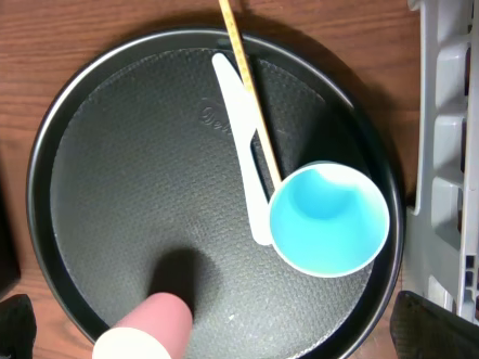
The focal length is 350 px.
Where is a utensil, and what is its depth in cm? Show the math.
Pixel: (235, 97)
Edges: (227, 59), (269, 244)
Size in pixels = √((269 − 227)² + (244 − 59)²) = 190 px
Actual size ≈ 16.7 cm
Distance from the camera = focal length × actual size ÷ size in pixels = 350 × 16.7 ÷ 190 = 30.8 cm
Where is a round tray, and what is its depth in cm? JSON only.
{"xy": [137, 212], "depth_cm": 35.7}
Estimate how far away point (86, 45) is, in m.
0.33
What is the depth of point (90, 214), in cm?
37.2
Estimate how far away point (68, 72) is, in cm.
34.5
